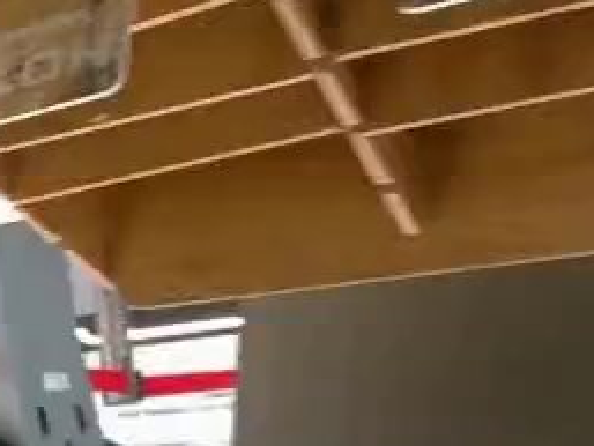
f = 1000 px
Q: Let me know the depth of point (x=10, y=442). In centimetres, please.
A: Looks like 155.8 centimetres.
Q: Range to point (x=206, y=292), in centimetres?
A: Depth: 32.3 centimetres.
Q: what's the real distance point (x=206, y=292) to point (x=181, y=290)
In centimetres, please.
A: The distance is about 0.9 centimetres.
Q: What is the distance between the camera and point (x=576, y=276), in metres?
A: Maybe 0.386 metres.
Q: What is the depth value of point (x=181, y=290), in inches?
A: 12.8 inches from the camera.
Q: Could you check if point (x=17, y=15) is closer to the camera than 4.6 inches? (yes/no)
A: no
